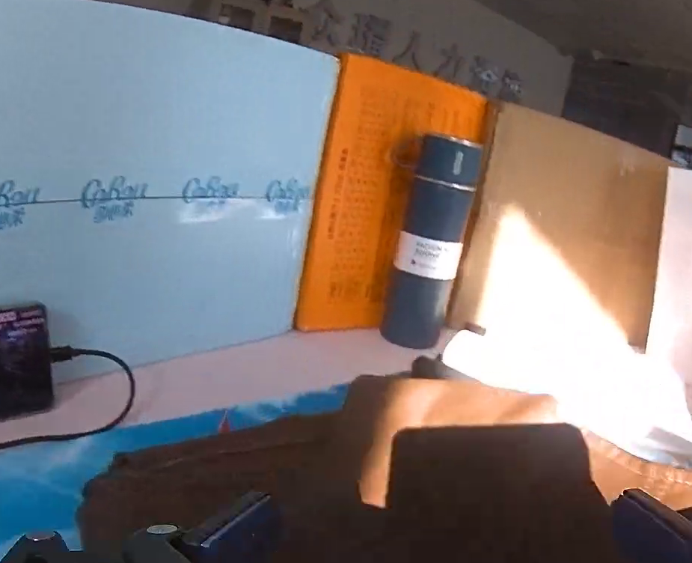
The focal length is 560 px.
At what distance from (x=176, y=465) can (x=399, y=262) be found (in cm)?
33.9

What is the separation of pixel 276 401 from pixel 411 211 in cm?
23.9

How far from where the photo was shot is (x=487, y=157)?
0.59 m

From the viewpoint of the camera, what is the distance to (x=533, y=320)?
65.5 centimetres

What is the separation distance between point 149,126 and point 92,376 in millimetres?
183

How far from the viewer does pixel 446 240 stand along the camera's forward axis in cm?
54.0

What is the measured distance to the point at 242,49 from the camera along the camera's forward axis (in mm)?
412

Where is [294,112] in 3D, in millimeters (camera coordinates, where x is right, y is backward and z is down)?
(-48, -471, -147)

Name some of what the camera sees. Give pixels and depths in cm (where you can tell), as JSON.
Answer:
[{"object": "cable", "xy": [134, 391]}, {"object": "dark blue bottle", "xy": [431, 242], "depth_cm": 53.9}, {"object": "brown leather garment", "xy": [483, 444]}, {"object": "light blue panel", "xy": [72, 204], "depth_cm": 34.7}, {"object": "orange board", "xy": [363, 197], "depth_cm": 55.3}]

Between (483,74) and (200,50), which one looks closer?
(200,50)

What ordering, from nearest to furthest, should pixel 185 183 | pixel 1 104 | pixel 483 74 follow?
1. pixel 1 104
2. pixel 185 183
3. pixel 483 74

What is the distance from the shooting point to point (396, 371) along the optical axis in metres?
0.50

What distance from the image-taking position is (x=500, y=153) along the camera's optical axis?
1.935 ft

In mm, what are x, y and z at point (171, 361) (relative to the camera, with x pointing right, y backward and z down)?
(-145, -442, 62)

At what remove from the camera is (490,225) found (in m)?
0.61

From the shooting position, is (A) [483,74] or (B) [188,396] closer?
(B) [188,396]

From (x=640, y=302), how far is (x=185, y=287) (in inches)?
23.28

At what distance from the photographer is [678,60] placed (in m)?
4.15
